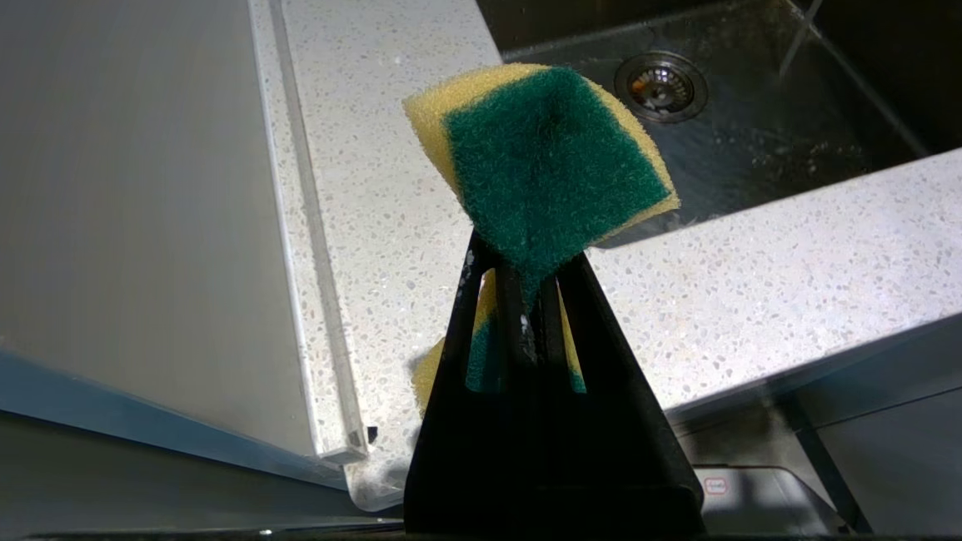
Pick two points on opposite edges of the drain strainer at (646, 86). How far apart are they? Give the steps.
True span: about 11.6 cm
Endpoints: (615, 86), (705, 86)
Apparent span = 705 - 615 = 90 px
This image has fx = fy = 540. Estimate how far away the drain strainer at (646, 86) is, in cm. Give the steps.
Distance from the camera = focal length * true span / apparent span = 540 * 11.6 / 90 = 69.6 cm
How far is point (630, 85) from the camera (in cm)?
69.4
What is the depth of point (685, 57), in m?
0.714
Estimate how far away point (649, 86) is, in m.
0.694
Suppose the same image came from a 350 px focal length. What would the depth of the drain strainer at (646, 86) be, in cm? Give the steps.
Distance from the camera = focal length * true span / apparent span = 350 * 11.6 / 90 = 45.1 cm
